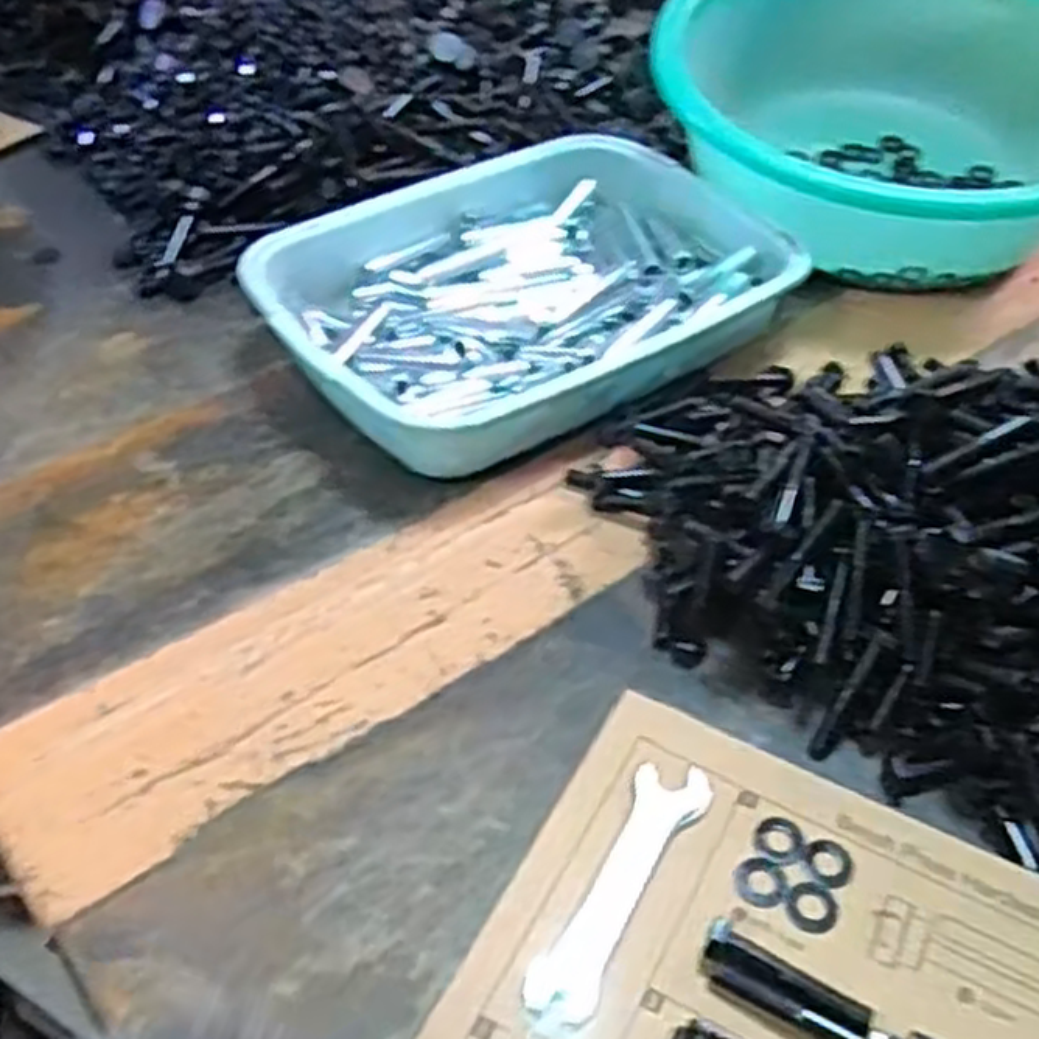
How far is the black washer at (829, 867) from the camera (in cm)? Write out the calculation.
Edge pixels: (829, 840), (829, 888)
Physical size across the line of sight ≈ 1.9 cm
Size in pixels = 888 − 840 = 48 px
Focal length ≈ 1110 px
Distance from the camera = focal length × physical size / size in pixels = 1110 × 1.9 / 48 = 43.9 cm
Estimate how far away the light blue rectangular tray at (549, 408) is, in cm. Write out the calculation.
Edge pixels: (308, 381), (721, 194)
Physical size across the line of sight ≈ 29.5 cm
Size in pixels = √((721 − 308)² + (381 − 194)²) = 453 px
Distance from the camera = focal length × physical size / size in pixels = 1110 × 29.5 / 453 = 72.3 cm
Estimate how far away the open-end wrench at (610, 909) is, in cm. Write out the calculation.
Edge pixels: (690, 766), (542, 1035)
Physical size across the line of sight ≈ 11.6 cm
Size in pixels = √((690 − 542)² + (1035 − 766)²) = 307 px
Distance from the camera = focal length × physical size / size in pixels = 1110 × 11.6 / 307 = 41.9 cm
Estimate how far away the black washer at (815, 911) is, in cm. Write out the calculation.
Edge pixels: (785, 908), (838, 908)
Physical size across the line of sight ≈ 2.0 cm
Size in pixels = 838 − 785 = 53 px
Distance from the camera = focal length × physical size / size in pixels = 1110 × 2.0 / 53 = 41.9 cm
